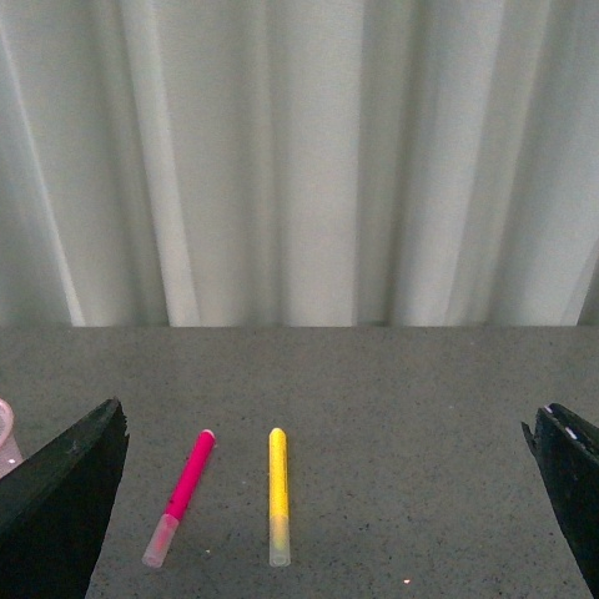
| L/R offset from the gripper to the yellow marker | 1.1 cm left |
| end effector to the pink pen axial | 19.1 cm |
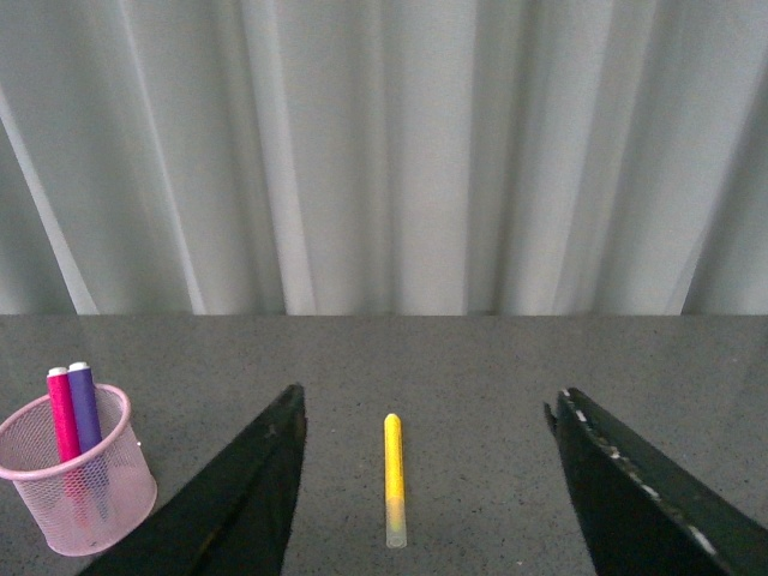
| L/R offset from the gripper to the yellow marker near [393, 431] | 0.1 cm left |
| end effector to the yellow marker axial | 24.2 cm |
